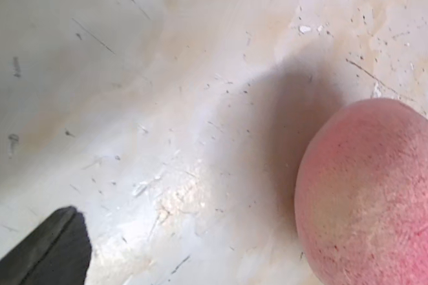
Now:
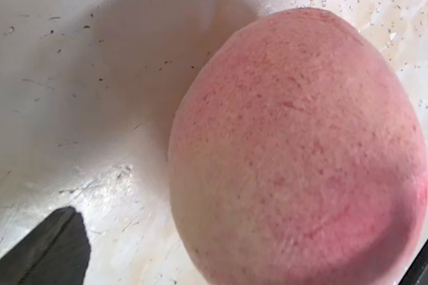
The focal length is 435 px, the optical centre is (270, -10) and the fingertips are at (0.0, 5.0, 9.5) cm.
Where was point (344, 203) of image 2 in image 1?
out of view
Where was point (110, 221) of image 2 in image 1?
[240, 240]
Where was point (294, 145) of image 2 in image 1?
[406, 175]
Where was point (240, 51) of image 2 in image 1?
[359, 117]
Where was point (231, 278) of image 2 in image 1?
[361, 264]
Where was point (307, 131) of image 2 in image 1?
[414, 168]
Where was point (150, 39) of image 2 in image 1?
[278, 107]
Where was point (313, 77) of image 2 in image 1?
[412, 137]
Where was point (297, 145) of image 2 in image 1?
[408, 176]
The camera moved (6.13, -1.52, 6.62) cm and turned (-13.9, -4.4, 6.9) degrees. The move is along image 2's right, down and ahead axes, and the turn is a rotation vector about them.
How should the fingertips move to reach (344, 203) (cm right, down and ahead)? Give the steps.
Match in image 1: out of view, so can't triangulate
Depth ≈ 9.4 cm
Right of the camera ≈ 1.6 cm
Down from the camera ≈ 4.4 cm
Offset = (right, down, depth) − fingertips = (1.6, 4.4, 9.4) − (0.0, 5.0, 9.5) = (1.6, -0.6, -0.1) cm
Between the fingers? yes
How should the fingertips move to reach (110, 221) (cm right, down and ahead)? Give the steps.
Match in image 1: (240, 240)
Lens distortion: small
Without the rotation = (240, 240) rotated by (13.9, 4.4, -6.9) degrees = (296, 114)
Parallax in x = 296 − 110 = 186 px
Pixels from centre = 296 − 270 = 26 px
Depth = (focal length × move right − pixels from centre × move ahead) / parallax = (435 × 6.13 − 26 × 6.62) / 186 = (2666.55 − 172.12) / 186 = 2494.43 / 186 = 13.4 cm
Right of the camera ≈ -5.0 cm
Down from the camera ≈ 6.7 cm
Offset = (right, down, depth) − fingertips = (-5.0, 6.7, 13.4) − (0.0, 5.0, 9.5) = (-5.0, 1.7, 3.9) cm
Between the fingers? no
